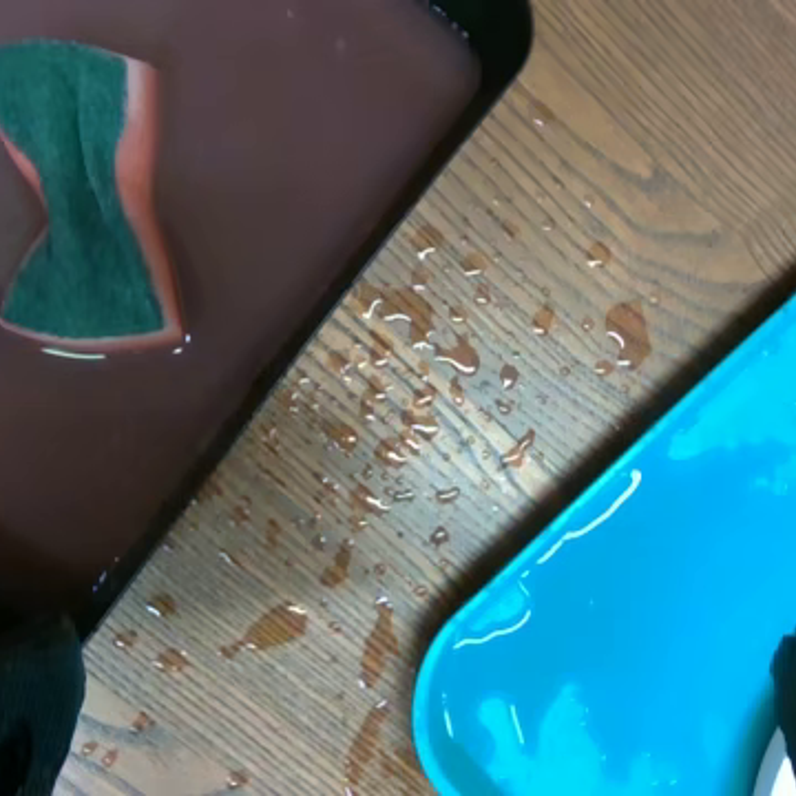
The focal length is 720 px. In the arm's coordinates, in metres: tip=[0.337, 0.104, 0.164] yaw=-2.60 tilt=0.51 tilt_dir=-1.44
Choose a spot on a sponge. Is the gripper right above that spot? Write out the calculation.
Sponge: pixel (67, 91)
Going straight down, the gripper lands at: (326, 494)
Offset right in the image ≈ -0.081 m
Offset up in the image ≈ 0.126 m
Image right, in the arm's axes = (cos(yaw), sin(yaw)) = (cos(-2.60), sin(-2.60)) = (-0.857, -0.516)
Image up, in the arm's axes = (-sin(yaw), cos(yaw)) = (0.516, -0.857)
Move = offset right × image right + offset up × image up = -0.081 × (-0.857, -0.516) + 0.126 × (0.516, -0.857) = (0.134, -0.066) m
Target = tip + move = (0.337, 0.104) + (0.134, -0.066) = (0.471, 0.038) m
Length of the move = √(0.134² + (-0.066)²) = 0.149 m
Lined up (within 0.02 m)? 0.149 ≥ 0.02, so no
